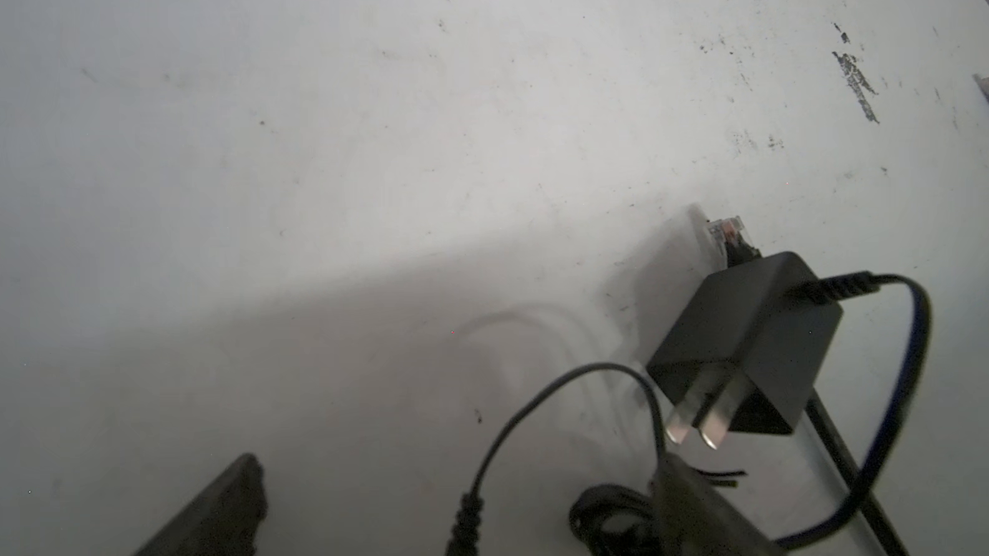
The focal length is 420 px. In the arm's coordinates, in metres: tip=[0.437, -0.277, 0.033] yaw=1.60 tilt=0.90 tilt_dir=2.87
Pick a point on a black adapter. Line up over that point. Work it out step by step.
Black adapter: at (748, 342)
Going straight down, the gripper lands at: (426, 466)
Gap right in the picture ~ 0.081 m
Gap up in the picture ~ 0.029 m
Picture right, in the arm's axes = (cos(yaw), sin(yaw)) = (cos(1.60), sin(1.60)) = (-0.029, 1.000)
Picture up, in the arm's axes = (-sin(yaw), cos(yaw)) = (-1.000, -0.029)
Move = gap right * picture right + gap up * picture up = 0.081 * (-0.029, 1.000) + 0.029 * (-1.000, -0.029) = (-0.031, 0.080) m
Target = tip + move = (0.437, -0.277) + (-0.031, 0.080) = (0.406, -0.197) m
Length of the move = sqrt((-0.031)**2 + 0.080**2) = 0.086 m
Lined up to begin with (within 0.02 m)? 0.086 >= 0.02, so no
